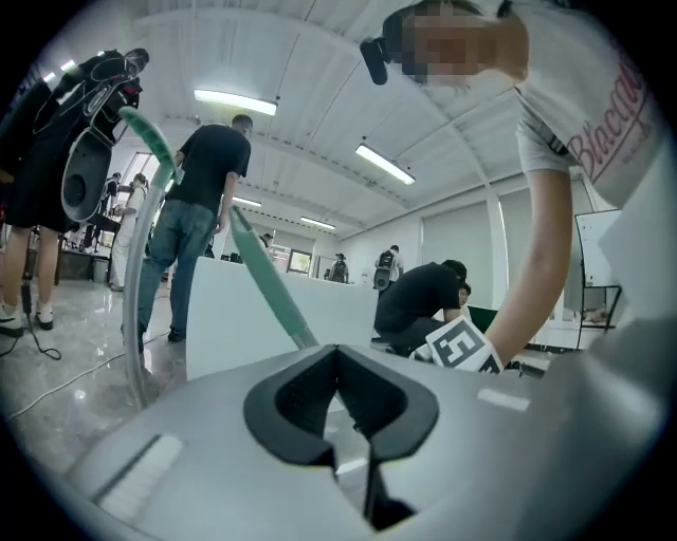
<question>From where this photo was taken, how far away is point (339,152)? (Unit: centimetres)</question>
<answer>239.8</answer>
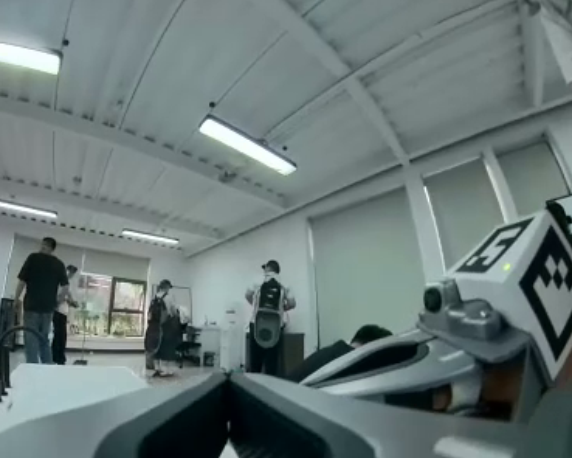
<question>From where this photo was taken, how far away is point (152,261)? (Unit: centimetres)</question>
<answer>433.0</answer>
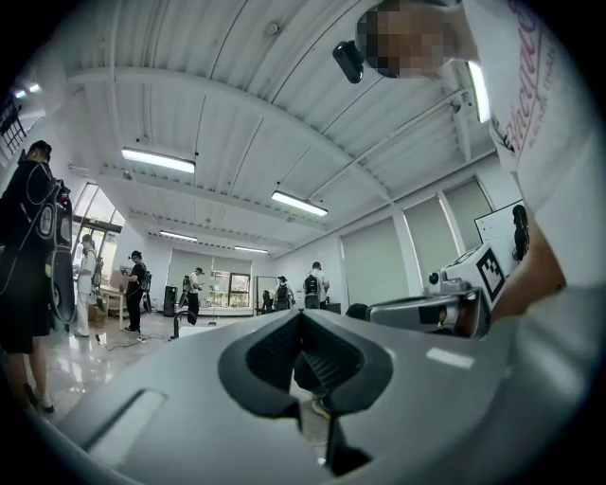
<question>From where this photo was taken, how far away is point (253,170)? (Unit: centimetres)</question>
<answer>206.0</answer>
